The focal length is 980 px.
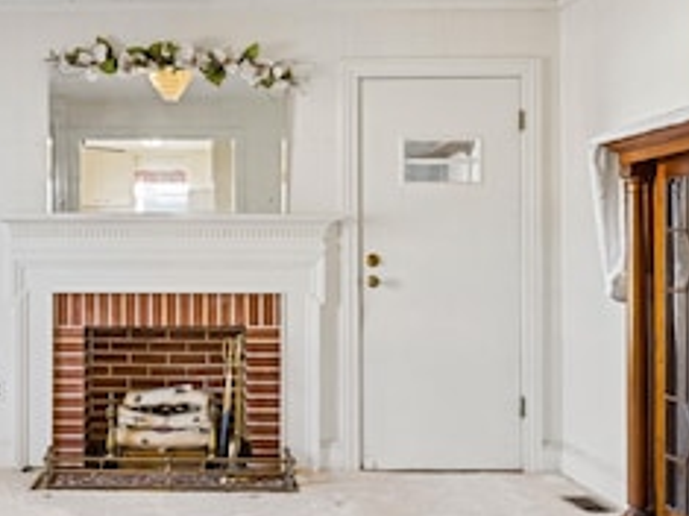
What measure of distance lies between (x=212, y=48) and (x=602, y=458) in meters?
2.66

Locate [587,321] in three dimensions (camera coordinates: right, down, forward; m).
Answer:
(1.09, 0.29, 4.83)

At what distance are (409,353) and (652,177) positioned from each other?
6.42 feet

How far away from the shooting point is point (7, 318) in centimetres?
470

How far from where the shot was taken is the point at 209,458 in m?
4.75

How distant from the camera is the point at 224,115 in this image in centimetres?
495

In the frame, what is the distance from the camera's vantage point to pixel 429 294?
16.6ft

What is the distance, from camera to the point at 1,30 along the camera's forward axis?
15.4 ft

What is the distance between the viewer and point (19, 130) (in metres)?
4.72

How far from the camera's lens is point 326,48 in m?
5.00

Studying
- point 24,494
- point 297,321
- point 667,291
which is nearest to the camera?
point 667,291

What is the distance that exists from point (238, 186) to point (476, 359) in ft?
4.82

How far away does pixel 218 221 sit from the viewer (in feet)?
15.7

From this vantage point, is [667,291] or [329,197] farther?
[329,197]

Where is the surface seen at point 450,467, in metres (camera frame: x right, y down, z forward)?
(0.50, 1.04, 5.05)

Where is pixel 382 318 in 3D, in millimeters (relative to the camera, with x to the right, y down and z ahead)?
(167, 302, 5025)

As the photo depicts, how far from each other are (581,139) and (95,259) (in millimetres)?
2410

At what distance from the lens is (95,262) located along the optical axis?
4704 millimetres

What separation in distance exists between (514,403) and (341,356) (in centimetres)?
89

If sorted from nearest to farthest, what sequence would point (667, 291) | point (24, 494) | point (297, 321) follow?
point (667, 291) < point (24, 494) < point (297, 321)

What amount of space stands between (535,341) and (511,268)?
15.0 inches

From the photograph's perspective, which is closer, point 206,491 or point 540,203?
point 206,491
